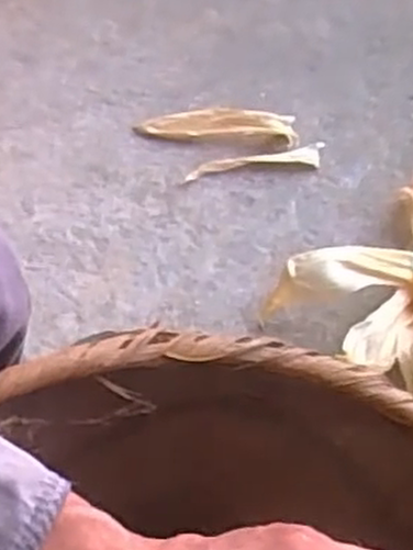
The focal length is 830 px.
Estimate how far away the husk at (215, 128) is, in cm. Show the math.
Endpoints: (134, 125), (298, 137)
Real span ≈ 22.1 cm
Span in pixels = √((298 − 134)² + (137 − 125)²) = 164 px
Distance = focal length × real span ÷ span in pixels = 830 × 22.1 ÷ 164 = 111.8 cm
